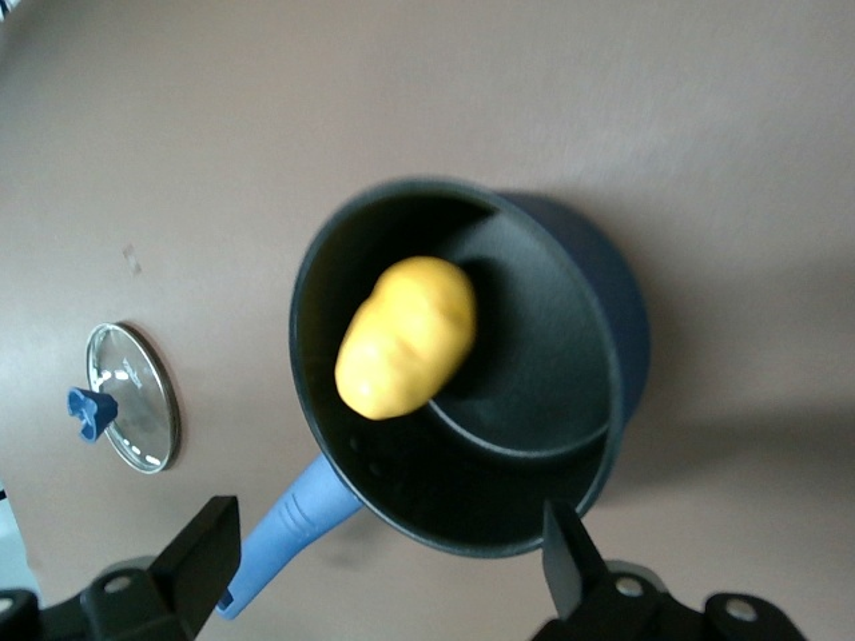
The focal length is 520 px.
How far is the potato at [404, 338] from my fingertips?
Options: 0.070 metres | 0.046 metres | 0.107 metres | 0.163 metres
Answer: 0.107 metres
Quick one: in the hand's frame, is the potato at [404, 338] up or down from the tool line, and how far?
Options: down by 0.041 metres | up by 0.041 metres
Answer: up by 0.041 metres
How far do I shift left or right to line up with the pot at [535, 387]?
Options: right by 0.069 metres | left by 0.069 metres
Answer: right by 0.069 metres
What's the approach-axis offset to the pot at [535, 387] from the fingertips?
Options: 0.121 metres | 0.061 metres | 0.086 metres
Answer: 0.121 metres
